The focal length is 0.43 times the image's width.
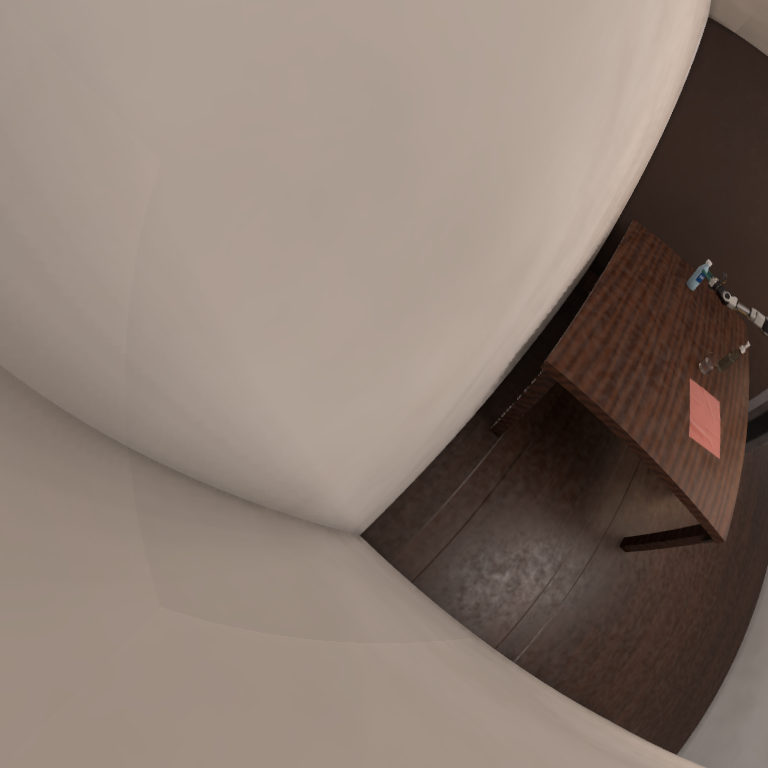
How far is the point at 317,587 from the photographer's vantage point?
0.132 m

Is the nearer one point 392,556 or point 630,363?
point 630,363

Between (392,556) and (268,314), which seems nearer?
(268,314)

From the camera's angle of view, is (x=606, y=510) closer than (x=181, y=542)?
No

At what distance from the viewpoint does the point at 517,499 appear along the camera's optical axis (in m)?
1.497

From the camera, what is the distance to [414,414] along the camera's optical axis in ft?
1.180

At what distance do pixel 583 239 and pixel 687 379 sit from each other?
97.7 centimetres

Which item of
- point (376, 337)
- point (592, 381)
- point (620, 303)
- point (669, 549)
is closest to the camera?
point (376, 337)

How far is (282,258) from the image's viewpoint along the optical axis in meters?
0.078

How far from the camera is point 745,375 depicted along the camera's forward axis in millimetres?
1026

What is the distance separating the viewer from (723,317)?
1209 mm

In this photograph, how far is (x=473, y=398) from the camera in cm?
89.0

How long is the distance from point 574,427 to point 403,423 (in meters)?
1.727

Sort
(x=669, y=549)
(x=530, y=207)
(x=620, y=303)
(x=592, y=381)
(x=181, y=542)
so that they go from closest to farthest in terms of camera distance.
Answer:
(x=181, y=542) → (x=530, y=207) → (x=592, y=381) → (x=620, y=303) → (x=669, y=549)

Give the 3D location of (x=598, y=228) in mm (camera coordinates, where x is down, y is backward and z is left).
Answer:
(-480, -789, -662)

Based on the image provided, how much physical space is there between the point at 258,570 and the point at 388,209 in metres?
0.125

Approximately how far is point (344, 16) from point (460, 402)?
26.30 inches

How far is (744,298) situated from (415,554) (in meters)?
2.834

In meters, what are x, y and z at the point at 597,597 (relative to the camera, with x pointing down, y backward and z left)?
(1.132, -1.231, -1.132)

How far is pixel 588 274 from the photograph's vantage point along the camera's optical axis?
2.289m

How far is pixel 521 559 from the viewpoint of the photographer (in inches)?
53.43

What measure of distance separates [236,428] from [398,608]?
0.890 ft

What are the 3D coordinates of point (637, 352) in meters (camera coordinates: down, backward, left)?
(-0.125, -1.036, -1.005)
